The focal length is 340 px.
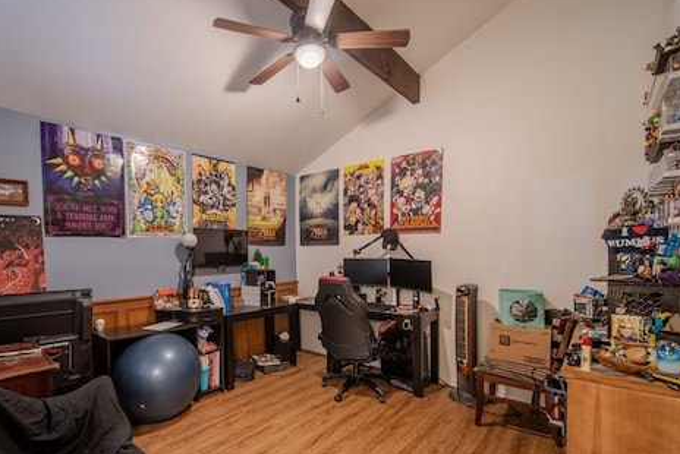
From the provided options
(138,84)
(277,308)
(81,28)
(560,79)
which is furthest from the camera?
(277,308)

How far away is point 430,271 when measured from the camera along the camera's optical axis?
327 cm

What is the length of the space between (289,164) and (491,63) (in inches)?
87.0

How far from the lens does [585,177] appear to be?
9.08 feet

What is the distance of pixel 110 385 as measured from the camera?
1557mm

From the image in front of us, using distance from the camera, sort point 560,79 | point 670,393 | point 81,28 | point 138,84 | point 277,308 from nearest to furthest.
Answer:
point 670,393 → point 81,28 → point 138,84 → point 560,79 → point 277,308

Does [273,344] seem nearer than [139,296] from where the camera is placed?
No

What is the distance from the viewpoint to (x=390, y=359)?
3.35 meters

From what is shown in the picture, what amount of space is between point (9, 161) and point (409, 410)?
3.50 m

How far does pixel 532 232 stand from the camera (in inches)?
116

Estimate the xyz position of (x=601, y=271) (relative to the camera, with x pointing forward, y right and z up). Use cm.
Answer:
(267, 184, -35)

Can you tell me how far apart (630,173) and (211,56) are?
3.01 meters

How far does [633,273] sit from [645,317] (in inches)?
14.3

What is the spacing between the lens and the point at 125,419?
1.48 m

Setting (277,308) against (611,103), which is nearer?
(611,103)

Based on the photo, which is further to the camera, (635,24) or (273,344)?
(273,344)

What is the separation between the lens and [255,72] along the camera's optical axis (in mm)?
2735

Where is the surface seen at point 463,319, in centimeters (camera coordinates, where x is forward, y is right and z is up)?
(297, 102, -81)

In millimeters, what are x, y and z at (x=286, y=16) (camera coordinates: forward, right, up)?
(2472, -403, 1447)

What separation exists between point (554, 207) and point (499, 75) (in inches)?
47.8

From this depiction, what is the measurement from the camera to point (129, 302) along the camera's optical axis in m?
2.74

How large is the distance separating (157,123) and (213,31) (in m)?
0.95

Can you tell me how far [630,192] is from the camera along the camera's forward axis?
100 inches
